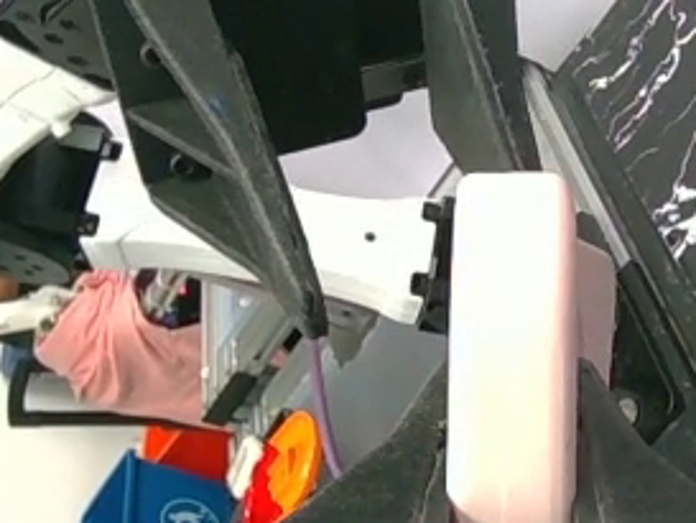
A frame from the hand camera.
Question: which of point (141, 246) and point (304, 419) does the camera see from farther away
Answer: point (304, 419)

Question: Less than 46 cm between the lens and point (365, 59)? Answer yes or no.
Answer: yes

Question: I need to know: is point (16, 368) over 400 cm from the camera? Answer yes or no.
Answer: no

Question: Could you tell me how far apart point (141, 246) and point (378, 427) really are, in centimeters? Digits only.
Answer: 47.9

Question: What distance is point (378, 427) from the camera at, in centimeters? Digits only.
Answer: 11.3

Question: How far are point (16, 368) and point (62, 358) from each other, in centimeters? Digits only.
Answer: 46.7

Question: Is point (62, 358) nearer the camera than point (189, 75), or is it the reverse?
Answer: point (189, 75)

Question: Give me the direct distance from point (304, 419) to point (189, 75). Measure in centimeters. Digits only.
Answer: 73.6

